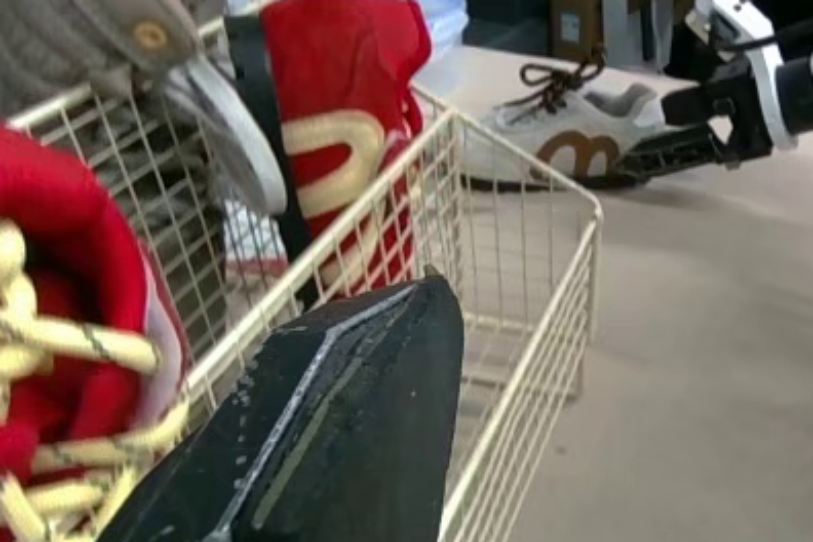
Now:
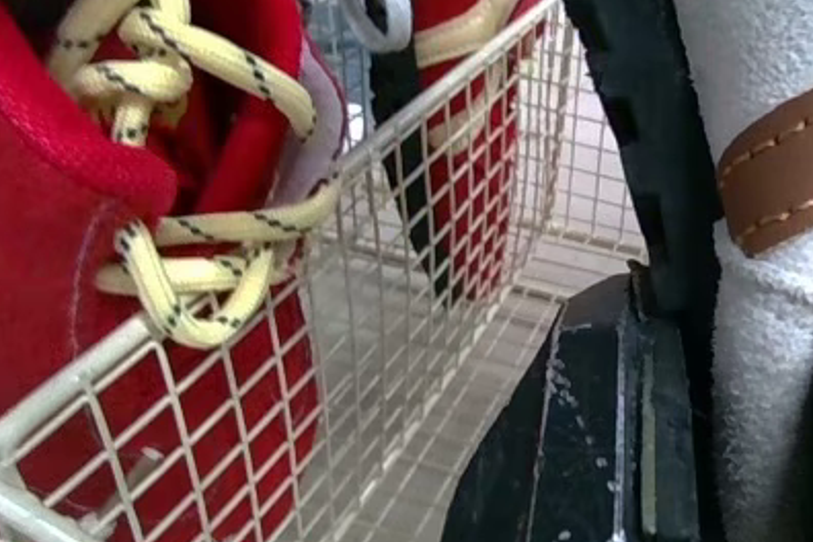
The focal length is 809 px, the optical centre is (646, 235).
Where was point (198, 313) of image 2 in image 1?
[72, 529]
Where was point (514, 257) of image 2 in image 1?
hidden
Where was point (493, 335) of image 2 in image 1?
hidden
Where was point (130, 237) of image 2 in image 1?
out of view
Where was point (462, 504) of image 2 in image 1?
on the gripper
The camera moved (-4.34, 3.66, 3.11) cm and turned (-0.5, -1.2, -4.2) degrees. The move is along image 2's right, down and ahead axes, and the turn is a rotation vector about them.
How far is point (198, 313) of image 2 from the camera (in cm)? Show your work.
Same point in image 1: (72, 529)
Lens distortion: too large to triangulate
Depth ~ 13.4 cm
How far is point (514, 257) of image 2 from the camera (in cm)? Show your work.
Same point in image 1: hidden, so can't triangulate
Depth ~ 35.8 cm
